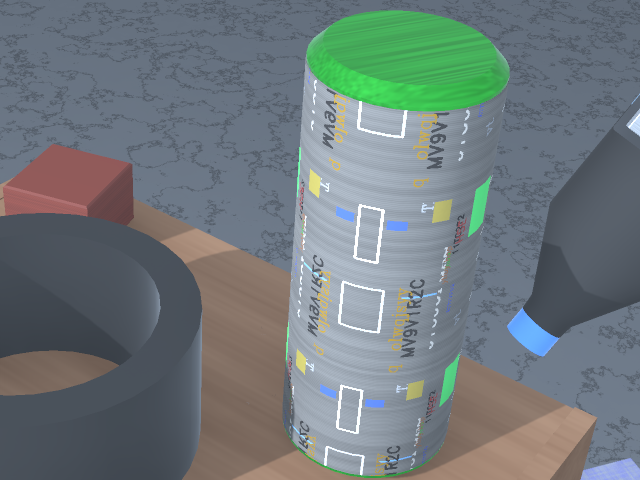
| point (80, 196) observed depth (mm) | 428 |
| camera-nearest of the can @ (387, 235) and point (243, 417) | can @ (387, 235) |
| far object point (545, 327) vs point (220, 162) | point (220, 162) |
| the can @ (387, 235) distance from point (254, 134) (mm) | 2576 |
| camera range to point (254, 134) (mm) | 2858 |
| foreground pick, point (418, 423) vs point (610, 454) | point (418, 423) |
